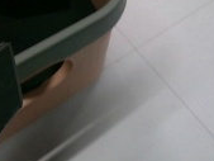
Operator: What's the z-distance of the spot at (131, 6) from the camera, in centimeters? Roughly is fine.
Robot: Roughly 24 cm.
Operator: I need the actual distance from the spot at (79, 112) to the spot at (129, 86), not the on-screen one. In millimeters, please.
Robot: Roughly 42 mm.
